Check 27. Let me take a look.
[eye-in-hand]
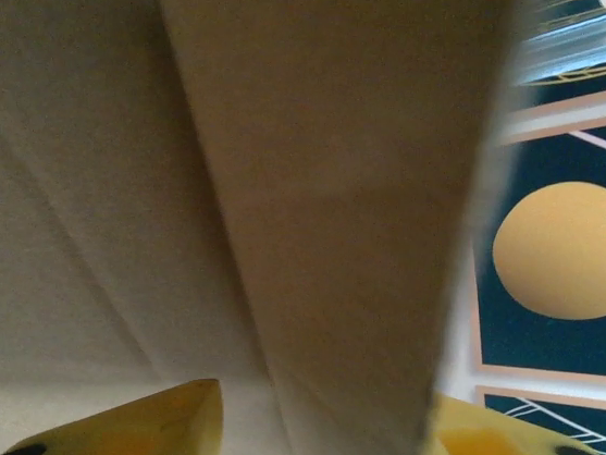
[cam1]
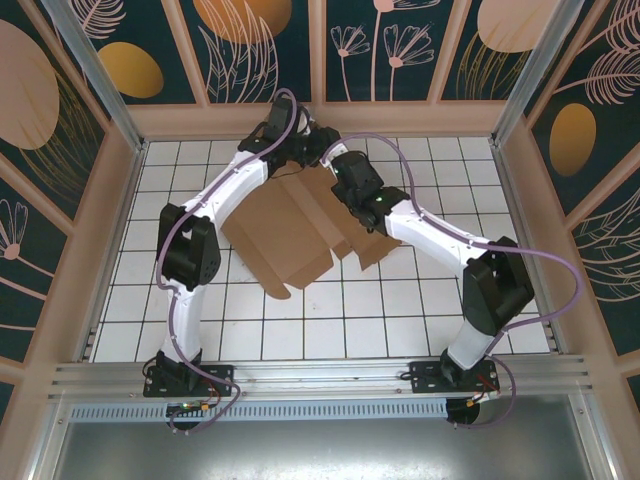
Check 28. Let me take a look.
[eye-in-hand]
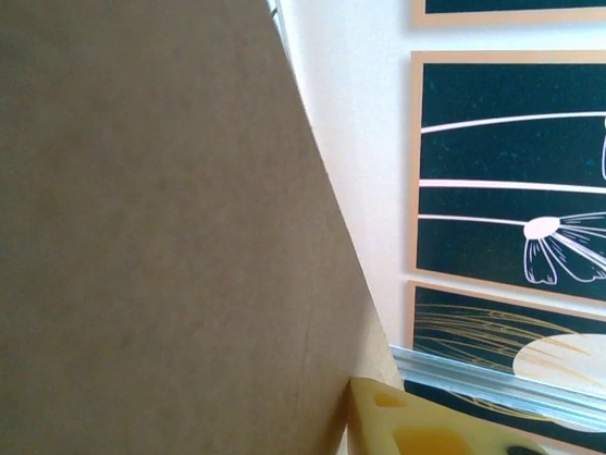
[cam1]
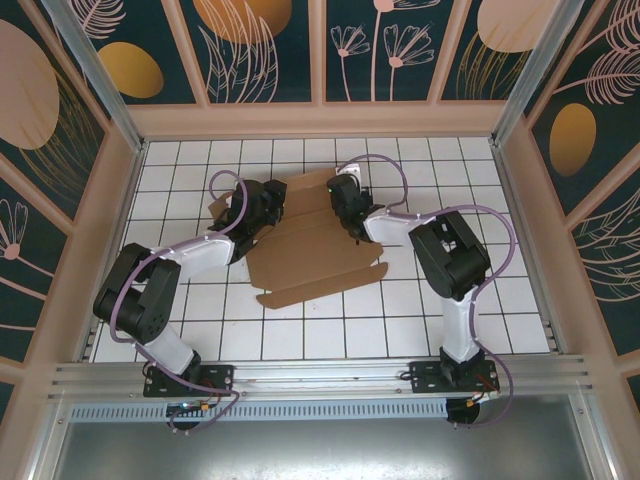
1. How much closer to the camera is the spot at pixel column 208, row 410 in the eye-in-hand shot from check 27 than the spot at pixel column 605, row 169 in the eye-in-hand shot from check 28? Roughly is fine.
33cm
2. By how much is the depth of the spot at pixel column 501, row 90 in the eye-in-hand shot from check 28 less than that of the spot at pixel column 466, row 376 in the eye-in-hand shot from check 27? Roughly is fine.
24cm
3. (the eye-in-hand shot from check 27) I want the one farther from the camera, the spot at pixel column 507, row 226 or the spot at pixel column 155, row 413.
The spot at pixel column 507, row 226
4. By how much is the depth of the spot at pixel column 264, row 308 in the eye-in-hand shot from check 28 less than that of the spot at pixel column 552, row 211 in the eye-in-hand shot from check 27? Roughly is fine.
51cm
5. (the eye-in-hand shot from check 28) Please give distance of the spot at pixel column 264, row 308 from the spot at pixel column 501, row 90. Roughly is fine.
Approx. 39cm
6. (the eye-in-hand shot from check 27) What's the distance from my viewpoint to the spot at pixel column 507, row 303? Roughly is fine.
Approx. 60cm
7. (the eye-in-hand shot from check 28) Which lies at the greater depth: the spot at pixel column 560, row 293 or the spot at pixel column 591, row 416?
The spot at pixel column 591, row 416
